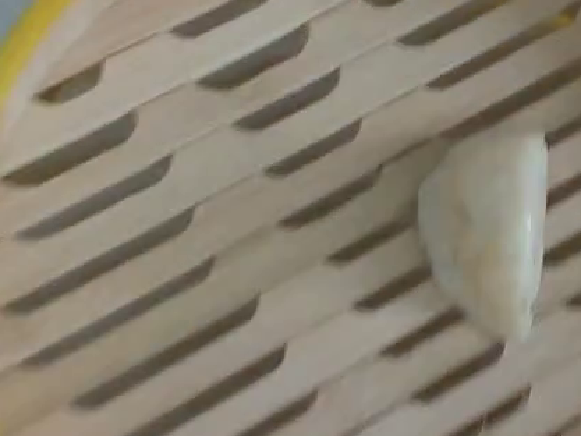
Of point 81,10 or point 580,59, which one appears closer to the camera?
point 81,10

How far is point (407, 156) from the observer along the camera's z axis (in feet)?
1.04

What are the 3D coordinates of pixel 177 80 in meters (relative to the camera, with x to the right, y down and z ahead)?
(-0.027, -0.034, 0.312)

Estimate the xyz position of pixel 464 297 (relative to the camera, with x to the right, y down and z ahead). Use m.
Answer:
(0.042, 0.019, 0.298)

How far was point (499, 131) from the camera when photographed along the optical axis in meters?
0.31

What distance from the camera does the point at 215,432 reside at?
0.30 metres

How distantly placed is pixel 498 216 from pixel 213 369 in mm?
77

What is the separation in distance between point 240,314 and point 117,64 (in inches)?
2.64

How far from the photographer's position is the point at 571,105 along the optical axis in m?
0.33

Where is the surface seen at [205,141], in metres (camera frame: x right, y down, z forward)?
(-0.021, -0.019, 0.311)

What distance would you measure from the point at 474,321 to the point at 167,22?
10.5 cm

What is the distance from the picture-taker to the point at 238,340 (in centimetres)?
30.3

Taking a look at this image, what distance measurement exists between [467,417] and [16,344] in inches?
4.30

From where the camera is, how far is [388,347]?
0.31m

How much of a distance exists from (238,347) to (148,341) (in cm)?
2.1

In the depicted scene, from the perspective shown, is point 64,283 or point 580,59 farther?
point 580,59

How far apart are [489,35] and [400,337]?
83 millimetres

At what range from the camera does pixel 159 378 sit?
0.30 meters

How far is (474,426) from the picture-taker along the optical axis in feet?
1.01

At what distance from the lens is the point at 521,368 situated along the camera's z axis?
1.022 feet
